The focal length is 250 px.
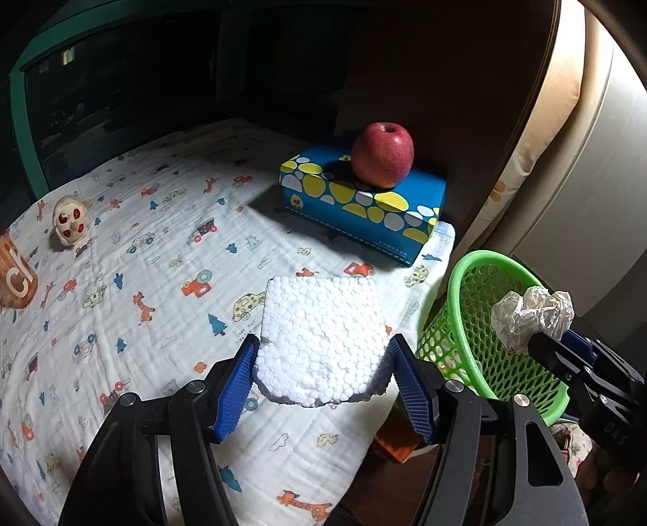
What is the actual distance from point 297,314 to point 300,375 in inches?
1.10

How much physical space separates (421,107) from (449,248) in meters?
0.238

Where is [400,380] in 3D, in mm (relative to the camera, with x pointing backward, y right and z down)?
(-99, 34, 46)

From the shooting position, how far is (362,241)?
0.355 metres

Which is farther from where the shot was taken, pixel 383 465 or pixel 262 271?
pixel 383 465

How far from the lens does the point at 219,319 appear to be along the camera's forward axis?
261 millimetres

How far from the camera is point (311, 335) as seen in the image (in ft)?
0.356

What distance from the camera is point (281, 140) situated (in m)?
0.575

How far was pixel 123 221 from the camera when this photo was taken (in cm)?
33.2

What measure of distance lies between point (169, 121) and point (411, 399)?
0.801 meters

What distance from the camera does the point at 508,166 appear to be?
0.486m

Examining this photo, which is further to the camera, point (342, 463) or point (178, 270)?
point (178, 270)

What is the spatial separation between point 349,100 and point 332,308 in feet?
1.373

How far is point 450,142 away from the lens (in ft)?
1.055

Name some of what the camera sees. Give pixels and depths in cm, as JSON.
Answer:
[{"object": "blue tissue box", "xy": [364, 206], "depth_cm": 30.2}, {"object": "white foam block", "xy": [323, 336], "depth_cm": 10.9}, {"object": "patterned cloth", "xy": [121, 251], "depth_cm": 29.1}, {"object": "red apple", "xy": [382, 155], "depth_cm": 26.1}]

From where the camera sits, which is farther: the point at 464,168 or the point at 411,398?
the point at 464,168

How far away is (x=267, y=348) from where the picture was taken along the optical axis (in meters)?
0.103

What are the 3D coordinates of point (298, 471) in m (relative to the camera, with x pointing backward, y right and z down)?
(-0.171, -0.022, 0.175)
